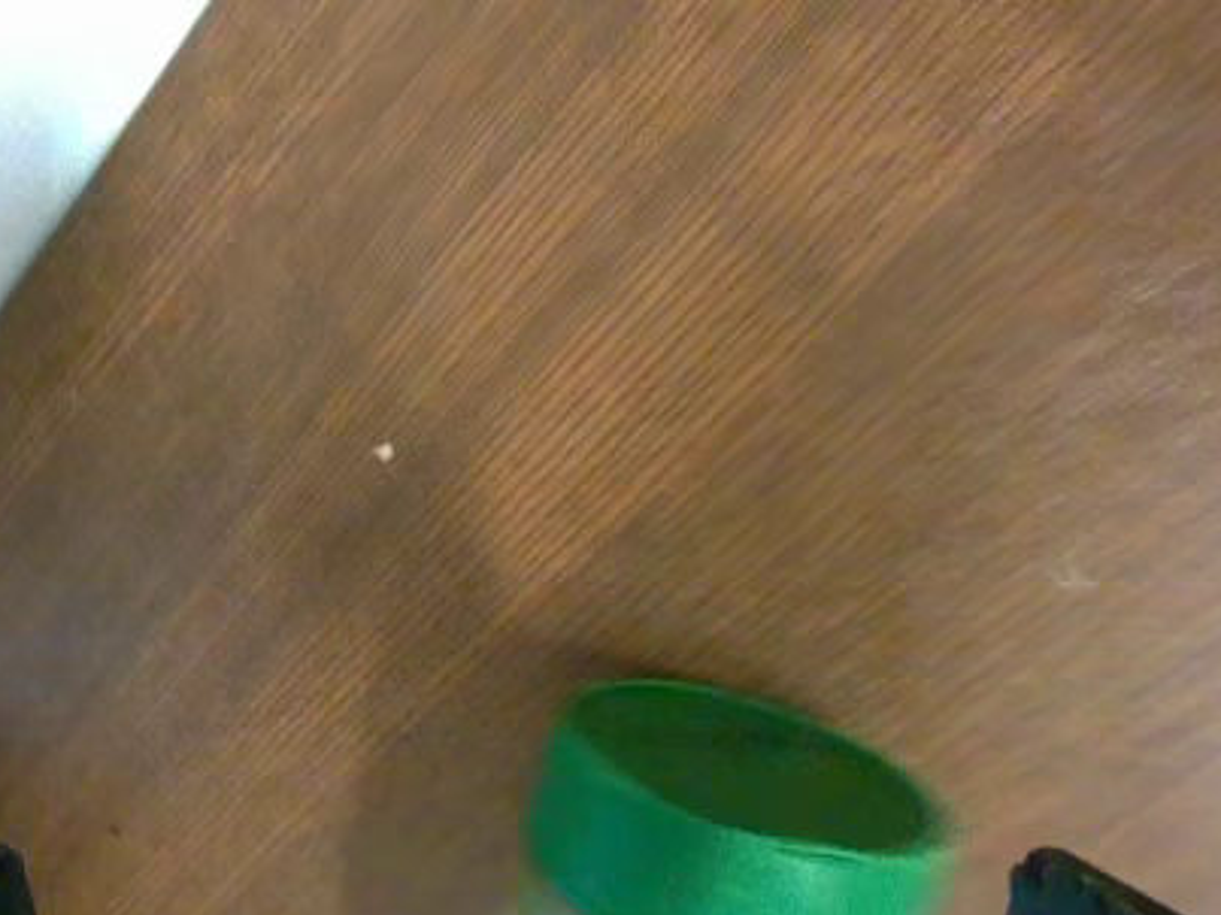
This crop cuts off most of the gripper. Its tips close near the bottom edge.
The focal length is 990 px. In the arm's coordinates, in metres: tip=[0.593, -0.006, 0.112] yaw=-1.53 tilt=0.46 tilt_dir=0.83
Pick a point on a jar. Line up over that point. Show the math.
Jar: at (740, 834)
Where the gripper would land: (696, 657)
Error right in the image ≈ 0.015 m
Error up in the image ≈ -0.018 m
Image right, in the arm's axes = (cos(yaw), sin(yaw)) = (cos(-1.53), sin(-1.53)) = (0.041, -0.999)
Image up, in the arm's axes = (-sin(yaw), cos(yaw)) = (0.999, 0.041)
Move = error right × image right + error up × image up = 0.015 × (0.041, -0.999) + (-0.018) × (0.999, 0.041) = (-0.017, -0.016) m
New position = tip + move = (0.593, -0.006) + (-0.017, -0.016) = (0.576, -0.022) m
Length of the move = √((-0.017)² + (-0.016)²) = 0.023 m
Lined up already (within 0.02 m)? 0.023 ≥ 0.02, so no
